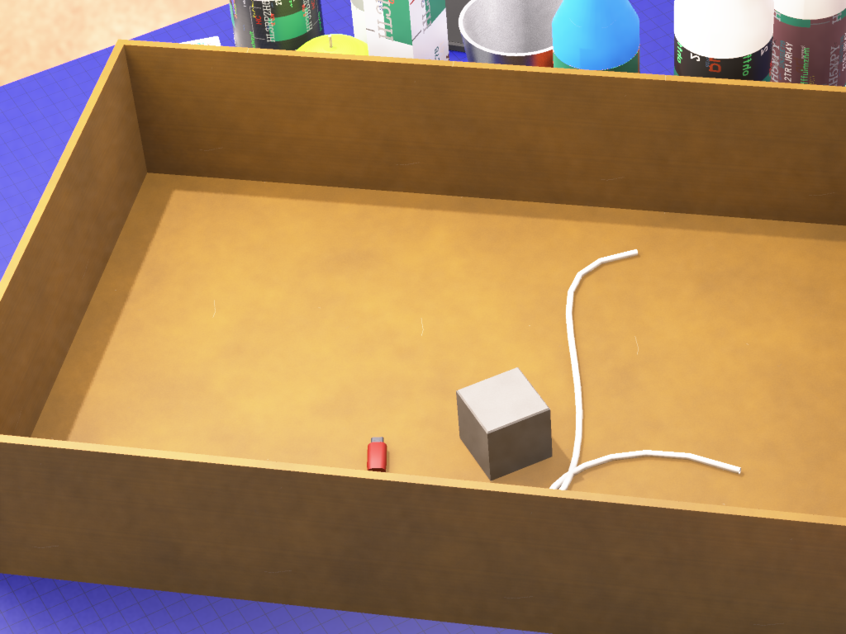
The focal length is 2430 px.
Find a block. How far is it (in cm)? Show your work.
Position in the image: (504, 423)
Endpoints: (487, 379), (522, 468)
Apparent span = sqrt((522 - 487)**2 + (468 - 379)**2) = 96 px
True span ~ 6.1 cm
Distance from the camera = focal length * true span / apparent span = 2430 * 6.1 / 96 = 154.4 cm
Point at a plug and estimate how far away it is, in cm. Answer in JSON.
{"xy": [377, 455], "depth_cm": 156.3}
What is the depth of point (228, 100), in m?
1.744
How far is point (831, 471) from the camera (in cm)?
153.6
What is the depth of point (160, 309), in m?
1.693
